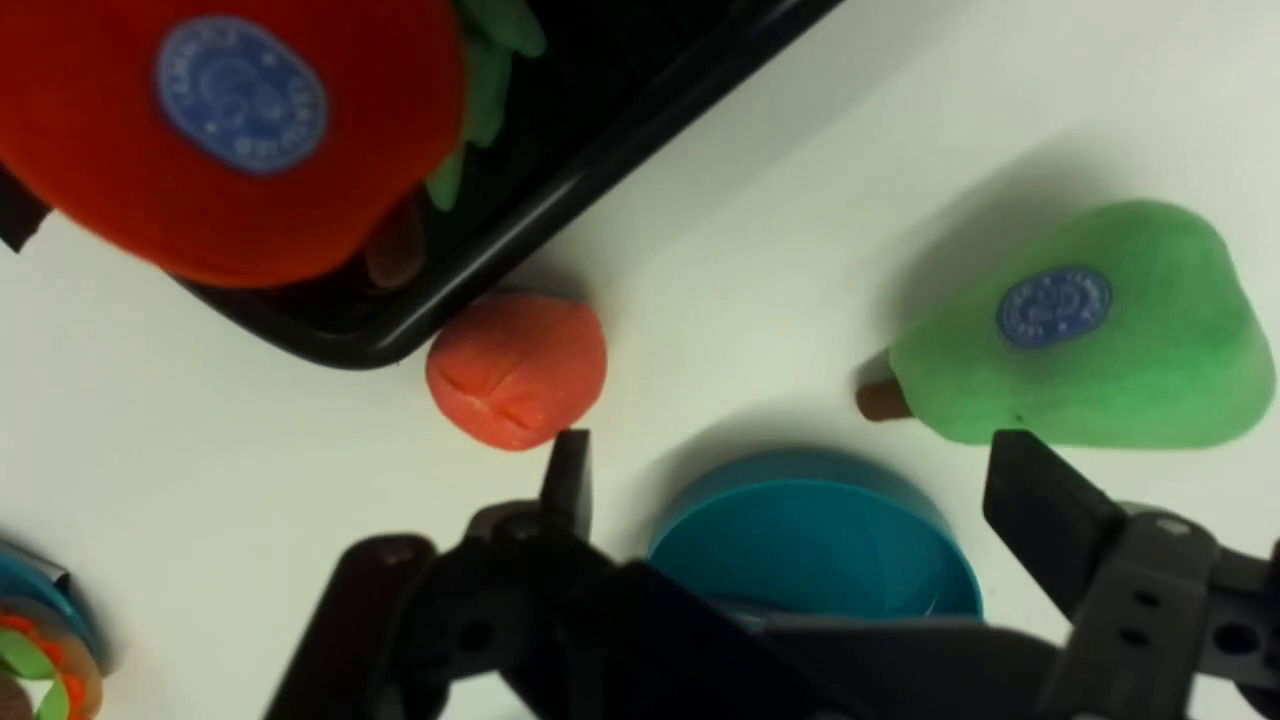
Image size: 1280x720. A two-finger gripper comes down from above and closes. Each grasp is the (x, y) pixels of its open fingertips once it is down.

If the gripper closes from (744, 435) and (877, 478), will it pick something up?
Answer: No

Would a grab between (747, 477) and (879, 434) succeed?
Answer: No

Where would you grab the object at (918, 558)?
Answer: [[819, 489], [831, 422]]

